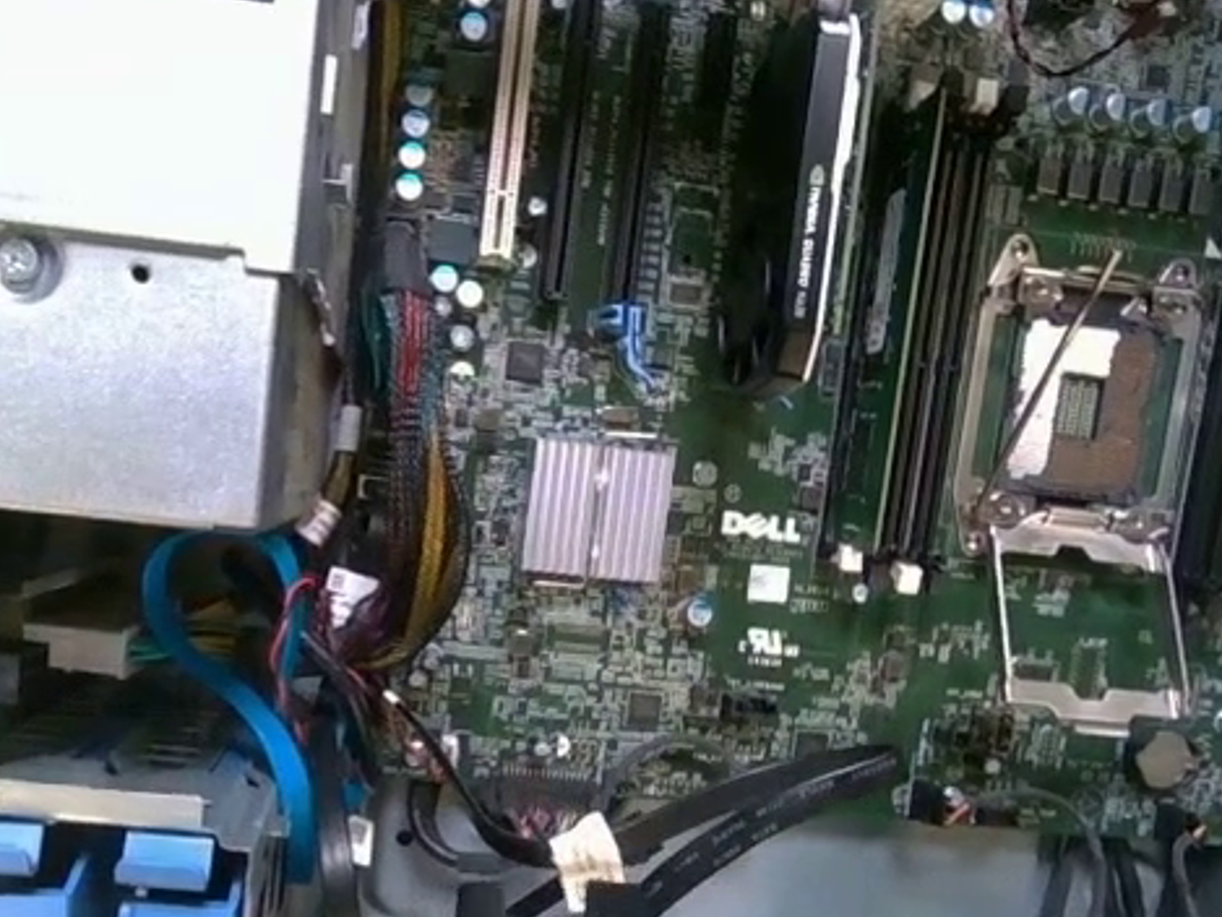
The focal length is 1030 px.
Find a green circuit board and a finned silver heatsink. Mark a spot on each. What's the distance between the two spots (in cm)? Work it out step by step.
Green circuit board: pixel (780, 655), depth ≈ 33.5 cm
Finned silver heatsink: pixel (600, 498), depth ≈ 31.6 cm
Difference in the image plane ≈ 7.8 cm
Depth difference = 33.5 - 31.6 = 1.9 cm
Distance = sqrt(difference in the image plane^2 + depth difference^2) = sqrt(7.8^2 + 1.9^2) = 8.0 cm
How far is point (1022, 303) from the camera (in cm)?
32.1
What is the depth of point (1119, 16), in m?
0.314
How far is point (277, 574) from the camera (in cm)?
25.0
